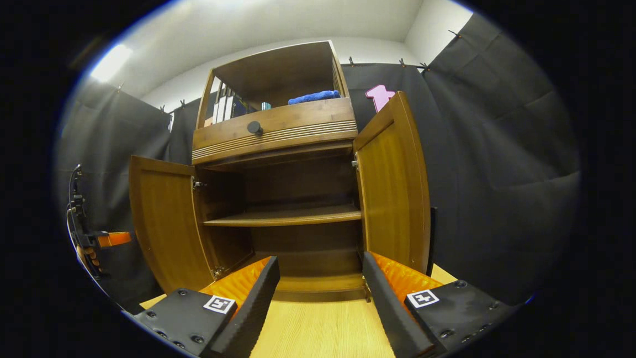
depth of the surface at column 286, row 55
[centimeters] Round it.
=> 67 cm
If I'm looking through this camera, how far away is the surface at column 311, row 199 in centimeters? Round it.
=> 86 cm
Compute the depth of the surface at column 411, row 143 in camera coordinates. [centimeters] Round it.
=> 20 cm
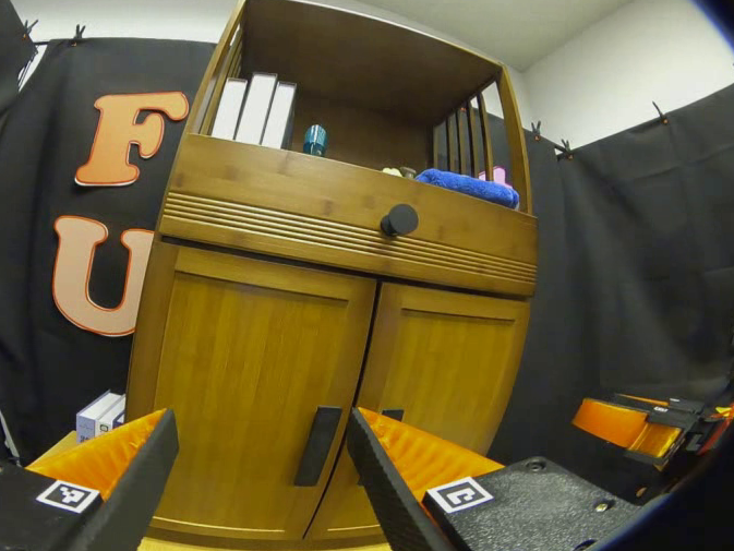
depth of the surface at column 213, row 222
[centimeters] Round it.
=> 37 cm
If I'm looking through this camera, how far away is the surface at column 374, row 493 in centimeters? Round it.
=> 11 cm
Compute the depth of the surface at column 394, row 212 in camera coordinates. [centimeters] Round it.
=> 42 cm
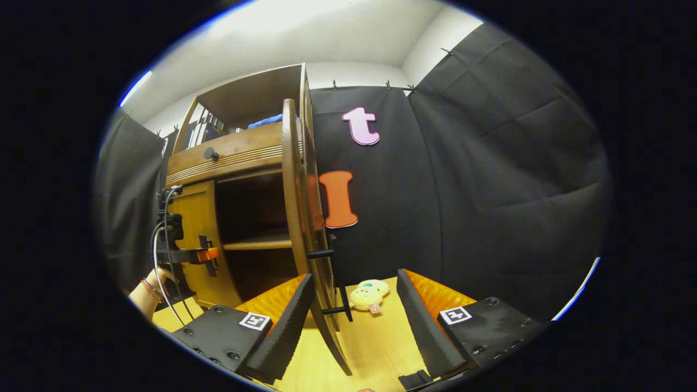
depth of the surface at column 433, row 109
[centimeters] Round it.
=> 90 cm
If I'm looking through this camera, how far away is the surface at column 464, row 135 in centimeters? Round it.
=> 72 cm
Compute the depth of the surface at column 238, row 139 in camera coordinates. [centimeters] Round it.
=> 44 cm
